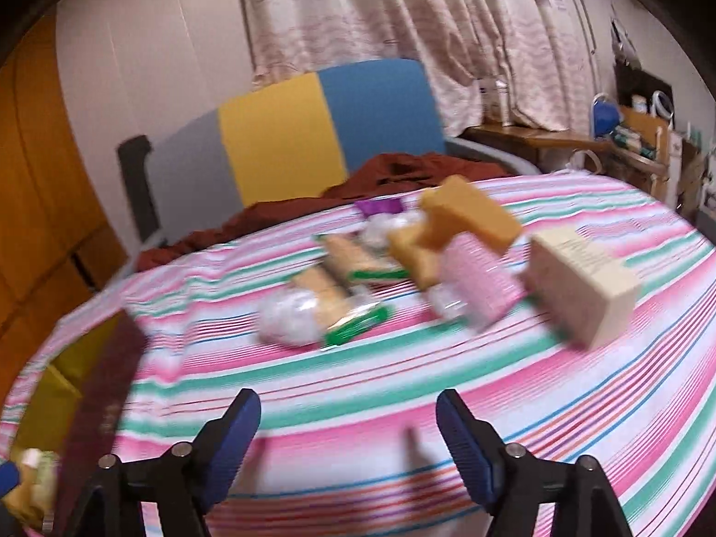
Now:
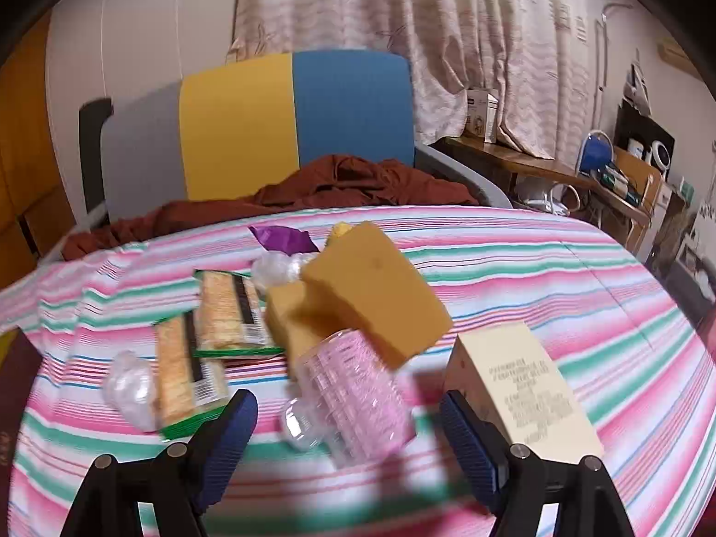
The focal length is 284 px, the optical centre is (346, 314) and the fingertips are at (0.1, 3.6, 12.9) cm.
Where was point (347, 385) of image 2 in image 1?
[474, 264]
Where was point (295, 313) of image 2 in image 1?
[418, 241]
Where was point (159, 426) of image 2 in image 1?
[320, 336]
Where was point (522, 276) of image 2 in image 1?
[561, 217]
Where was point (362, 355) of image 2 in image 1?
[477, 245]
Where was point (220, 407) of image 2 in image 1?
[377, 310]
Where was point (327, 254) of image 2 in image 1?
[440, 191]
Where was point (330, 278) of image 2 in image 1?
[447, 202]
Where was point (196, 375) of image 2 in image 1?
[350, 293]
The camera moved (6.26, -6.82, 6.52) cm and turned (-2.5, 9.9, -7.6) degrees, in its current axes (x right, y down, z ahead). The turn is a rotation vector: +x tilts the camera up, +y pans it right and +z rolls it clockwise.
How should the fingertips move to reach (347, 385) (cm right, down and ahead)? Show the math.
Same point in image 1: (474, 264)
Lens distortion: small
Without the rotation = (474, 264) rotated by (2.5, -9.9, 7.6) degrees = (425, 268)
Shift in y = 268 − 385 = -117 px
Pixels from centre = 268 − 314 = -46 px
Depth = (focal length × move down − pixels from centre × move ahead) ÷ shift = (284 × (-6.82) − (-46) × 6.52) ÷ (-117) = (-1936.88 − (-299.92)) ÷ (-117) = -1636.96 ÷ (-117) = 14.0 cm
Right of the camera = (x − centre x) × depth ÷ focal length = (347 − 346) × 14.0 ÷ 284 = 0.0 cm
Down from the camera = (y − centre y) × depth ÷ focal length = (385 − 314) × 14.0 ÷ 284 = 3.5 cm
Offset = (right, down, depth) − fingertips = (0.0, 3.5, 14.0) − (0.1, 3.6, 12.9) = (-0.1, -0.1, 1.1) cm
Between the fingers? maybe
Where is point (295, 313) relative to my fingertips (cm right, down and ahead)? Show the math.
Same point in image 1: (418, 241)
Lens distortion: small
Without the rotation = (418, 241) rotated by (2.5, -9.9, 7.6) degrees = (378, 237)
Shift in x = 378 − 295 = 83 px
Pixels from centre = 378 − 346 = 32 px
Depth = (focal length × move right − pixels from centre × move ahead) ÷ shift = (284 × 6.26 − 32 × 6.52) ÷ 83 = (1777.84 − 208.64) ÷ 83 = 1569.2 ÷ 83 = 18.9 cm
Right of the camera = (x − centre x) × depth ÷ focal length = (295 − 346) × 18.9 ÷ 284 = -3.4 cm
Down from the camera = (y − centre y) × depth ÷ focal length = (313 − 314) × 18.9 ÷ 284 = -0.1 cm
Offset = (right, down, depth) − fingertips = (-3.4, -0.1, 18.9) − (0.1, 3.6, 12.9) = (-3.5, -3.7, 6.0) cm
Between the fingers? no
